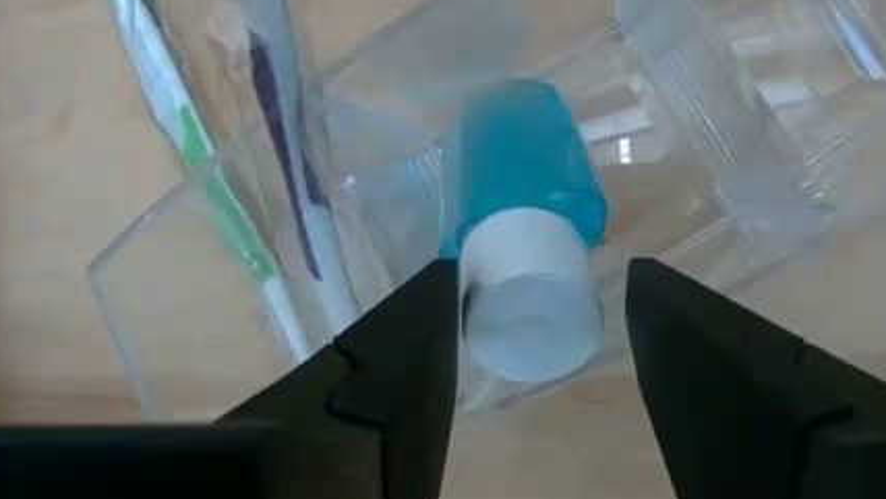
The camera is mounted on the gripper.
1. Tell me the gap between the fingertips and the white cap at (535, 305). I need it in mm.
Roughly 13 mm
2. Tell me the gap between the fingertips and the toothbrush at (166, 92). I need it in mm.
Roughly 172 mm
